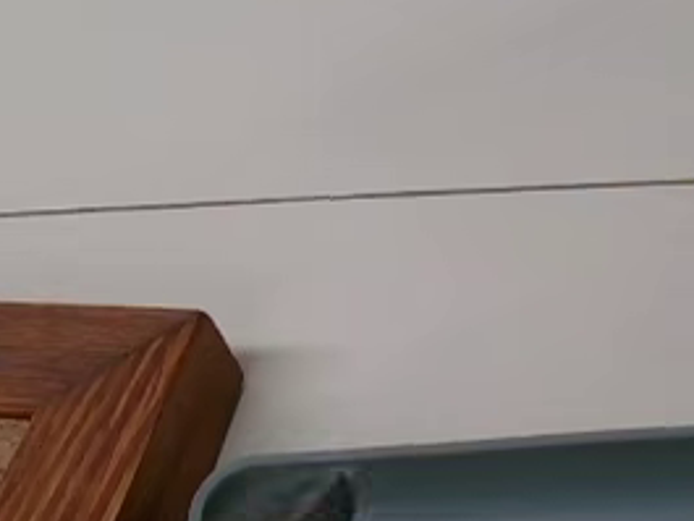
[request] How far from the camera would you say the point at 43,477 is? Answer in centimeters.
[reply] 13.1 cm
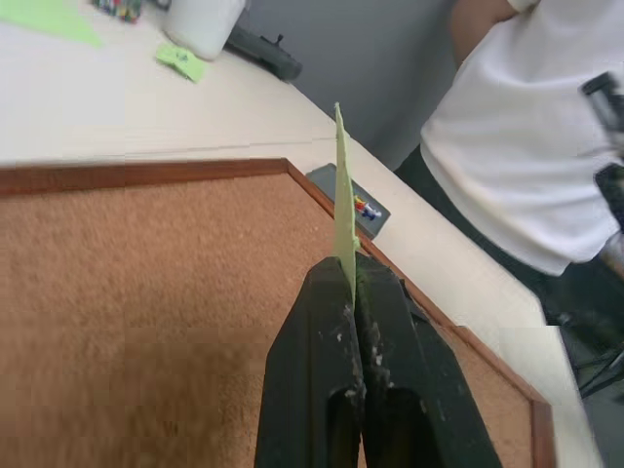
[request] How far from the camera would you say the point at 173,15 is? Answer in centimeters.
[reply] 44.6 cm
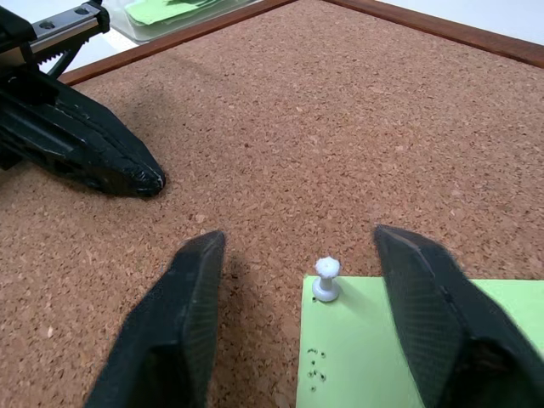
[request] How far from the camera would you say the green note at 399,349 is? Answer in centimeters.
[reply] 8.5 cm
